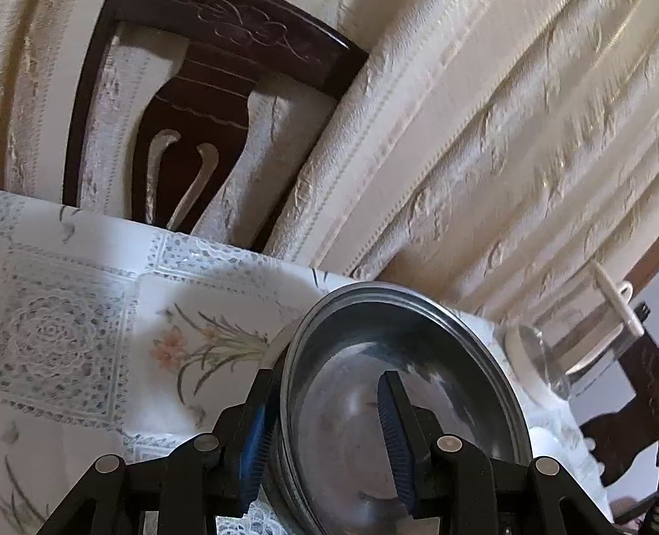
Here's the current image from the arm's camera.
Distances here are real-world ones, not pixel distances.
What's the straight distance from point [408, 64] over to point [270, 334]? Roughly is fine.

0.33 metres.

Tell me the depth offset from point [402, 24] to point [579, 320]. Roughly is fine.

0.08 metres.

I need to know: is point [408, 64] over 0.6 metres from the camera?

No.

need distance point [240, 132] to point [402, 24]
Roughly is fine.

0.26 metres.

dist point [579, 320] to point [291, 172]? Roughly is fine.

0.51 metres.

Are the camera and point [270, 334] separated by more than 0.4 metres?

No.

camera to point [187, 74] distance pls
Roughly is fine.

0.36 metres.

Estimate the camera's range to point [240, 132]. Roughly is fine.

0.44 metres.

